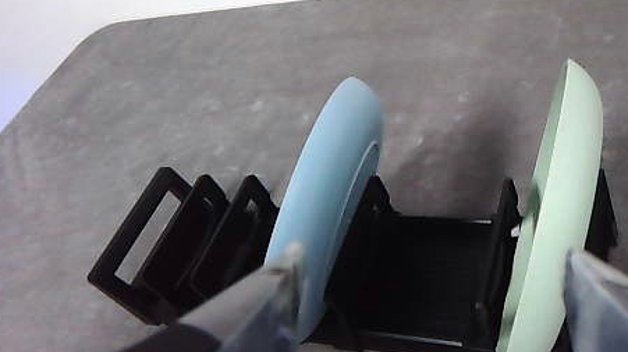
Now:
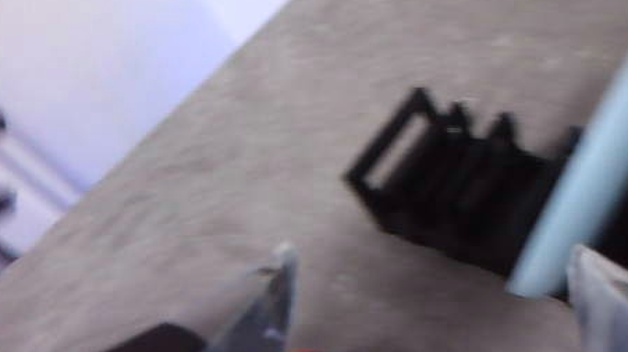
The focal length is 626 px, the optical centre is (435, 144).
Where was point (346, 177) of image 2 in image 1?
[94, 276]
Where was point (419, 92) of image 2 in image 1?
[168, 171]
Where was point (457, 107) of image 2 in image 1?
[208, 179]
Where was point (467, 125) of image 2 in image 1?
[224, 196]
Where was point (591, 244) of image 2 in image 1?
[316, 285]
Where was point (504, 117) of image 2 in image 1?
[249, 179]
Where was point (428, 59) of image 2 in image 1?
[185, 135]
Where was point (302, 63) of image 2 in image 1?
[51, 163]
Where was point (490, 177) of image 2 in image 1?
[249, 241]
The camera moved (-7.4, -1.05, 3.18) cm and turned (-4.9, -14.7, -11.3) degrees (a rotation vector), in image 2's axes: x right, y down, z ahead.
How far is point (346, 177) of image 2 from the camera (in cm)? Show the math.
Same point in image 1: (94, 276)
Lens distortion: small
Without the rotation = (94, 276) rotated by (4.9, 14.7, 11.3) degrees = (270, 164)
Disparity in x = 270 - 346 = -76 px
Pixels from centre = 270 - 435 = -165 px
Depth = (focal length × move right - pixels from centre × move ahead) / disparity = (626 × (-7.4) - (-165) × 3.18) / (-76) = (-4632.4 - (-524.7)) / (-76) = -4107.7 / (-76) = 54.0 cm
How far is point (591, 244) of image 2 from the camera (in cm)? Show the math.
Same point in image 1: (316, 285)
Lens distortion: small
Without the rotation = (316, 285) rotated by (4.9, 14.7, 11.3) degrees = (458, 218)
Disparity in x = 458 - 591 = -133 px
Pixels from centre = 458 - 435 = 23 px
Depth = (focal length × move right - pixels from centre × move ahead) / disparity = (626 × (-7.4) - 23 × 3.18) / (-133) = (-4632.4 - 73.14) / (-133) = -4705.54 / (-133) = 35.4 cm
